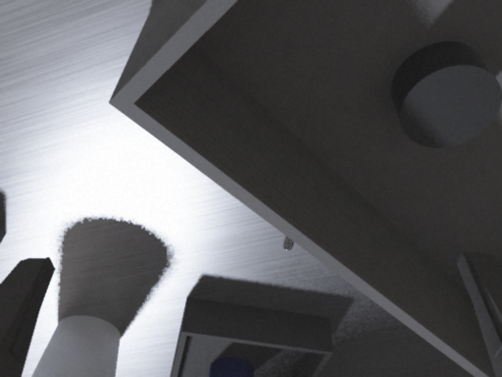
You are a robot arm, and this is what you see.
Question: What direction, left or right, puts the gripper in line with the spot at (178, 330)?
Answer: left

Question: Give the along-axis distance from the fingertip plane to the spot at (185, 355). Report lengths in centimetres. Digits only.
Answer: 11.9

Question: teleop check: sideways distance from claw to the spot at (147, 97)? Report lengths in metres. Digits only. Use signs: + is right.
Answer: -0.035

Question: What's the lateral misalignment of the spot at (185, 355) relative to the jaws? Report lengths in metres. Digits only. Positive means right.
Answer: -0.053

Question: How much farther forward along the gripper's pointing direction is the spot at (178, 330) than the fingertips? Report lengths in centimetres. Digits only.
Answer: 12.2

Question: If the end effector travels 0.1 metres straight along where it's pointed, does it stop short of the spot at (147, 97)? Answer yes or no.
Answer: no

